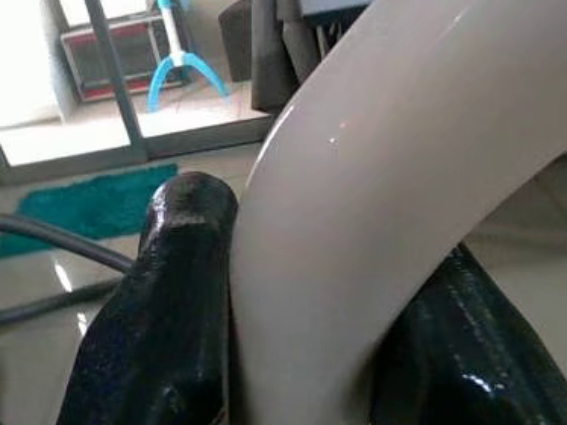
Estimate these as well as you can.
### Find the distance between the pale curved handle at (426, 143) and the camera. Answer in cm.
5.8

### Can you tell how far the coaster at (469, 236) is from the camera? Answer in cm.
not in view

